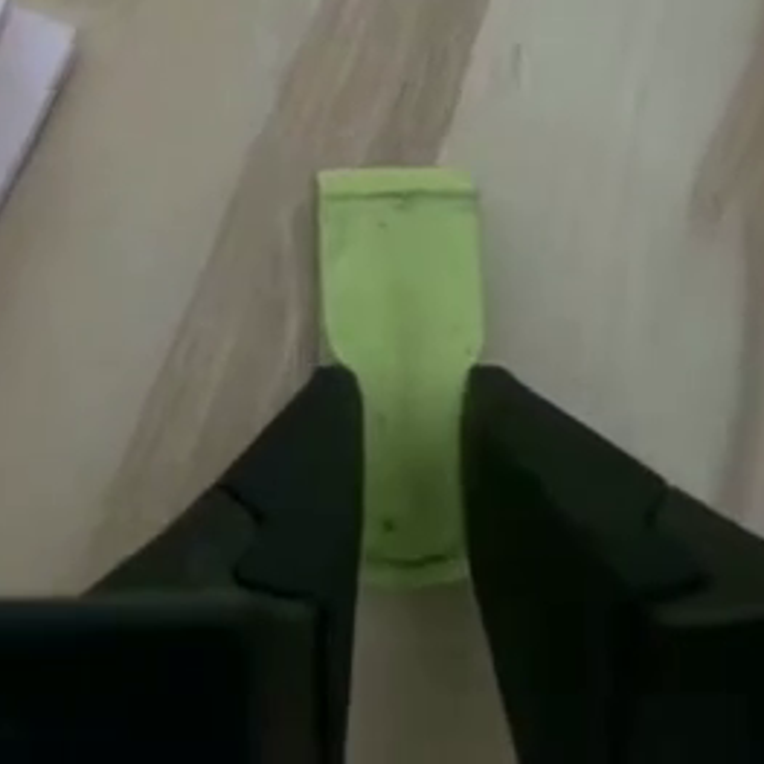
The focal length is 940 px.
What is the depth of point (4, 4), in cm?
13.2
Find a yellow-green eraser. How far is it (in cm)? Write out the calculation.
Location: (402, 239)
Opposite edges: (397, 168), (408, 586)
Apparent size = √((408 - 397)² + (586 - 168)²) = 418 px
Actual size ≈ 5.1 cm
Depth = focal length × actual size / apparent size = 940 × 5.1 / 418 = 11.5 cm
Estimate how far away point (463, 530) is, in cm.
10.4
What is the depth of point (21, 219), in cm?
12.3
